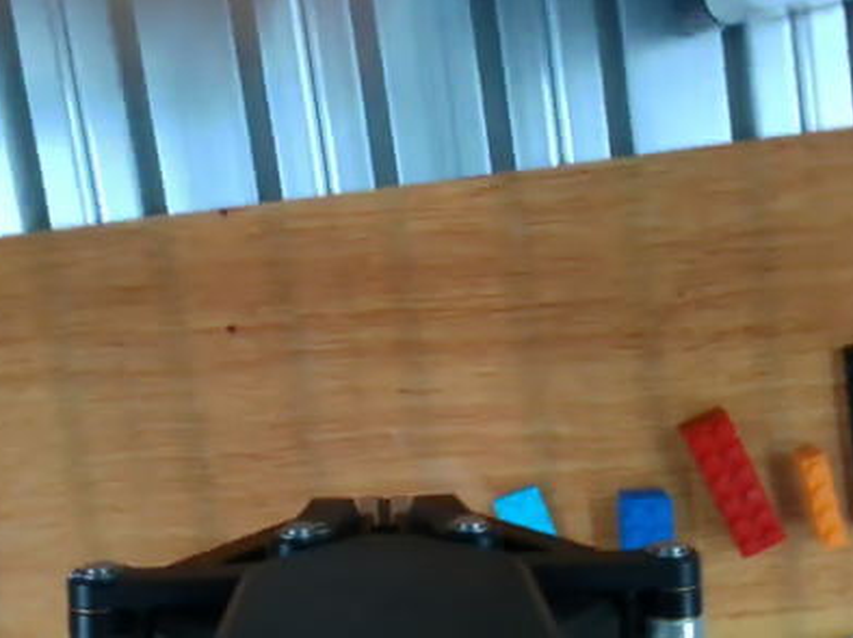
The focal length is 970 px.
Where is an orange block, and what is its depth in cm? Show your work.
Location: (817, 494)
Endpoints: (807, 447), (832, 548)
Span in the image = √((832 - 807)² + (548 - 447)²) = 104 px
Real span ≈ 3.4 cm
Distance = focal length × real span / span in the image = 970 × 3.4 / 104 = 31.7 cm
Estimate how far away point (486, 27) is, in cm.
32.7
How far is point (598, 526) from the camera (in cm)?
34.2
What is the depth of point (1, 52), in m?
0.333
